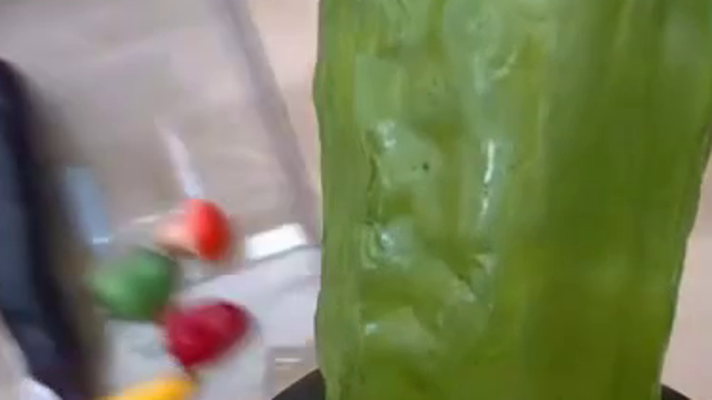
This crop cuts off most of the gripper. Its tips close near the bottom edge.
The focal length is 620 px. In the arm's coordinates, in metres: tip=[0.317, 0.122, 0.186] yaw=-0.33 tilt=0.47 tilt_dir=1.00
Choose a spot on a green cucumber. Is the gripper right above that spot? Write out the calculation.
Green cucumber: at (521, 226)
Spot straight below the gripper: (458, 396)
Gap right in the picture ≈ -0.003 m
Gap up in the picture ≈ 0.020 m
Picture right, in the arm's axes = (cos(yaw), sin(yaw)) = (cos(-0.33), sin(-0.33)) = (0.946, -0.324)
Picture up, in the arm's axes = (-sin(yaw), cos(yaw)) = (0.324, 0.946)
Move = gap right * picture right + gap up * picture up = -0.003 * (0.946, -0.324) + 0.020 * (0.324, 0.946) = (0.004, 0.020) m
Goal = tip + move = (0.317, 0.122) + (0.004, 0.020) = (0.321, 0.142) m
Length of the move = sqrt(0.004^2 + 0.020^2) = 0.02040 m
Lined up (within 0.02 m)? 0.02040 >= 0.02, so no
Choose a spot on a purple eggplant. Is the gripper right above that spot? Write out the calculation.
Purple eggplant: at (0, 217)
Spot straight below the gripper: (458, 396)
Gap right in the picture ≈ -0.163 m
Gap up in the picture ≈ 0.067 m
Picture right, in the arm's axes = (cos(yaw), sin(yaw)) = (cos(-0.33), sin(-0.33)) = (0.946, -0.324)
Picture up, in the arm's axes = (-sin(yaw), cos(yaw)) = (0.324, 0.946)
Move = gap right * picture right + gap up * picture up = -0.163 * (0.946, -0.324) + 0.067 * (0.324, 0.946) = (-0.132, 0.116) m
Goal = tip + move = (0.317, 0.122) + (-0.132, 0.116) = (0.185, 0.238) m
Length of the move = sqrt((-0.132)^2 + 0.116^2) = 0.176 m
Lined up (within 0.02 m)? 0.176 >= 0.02, so no
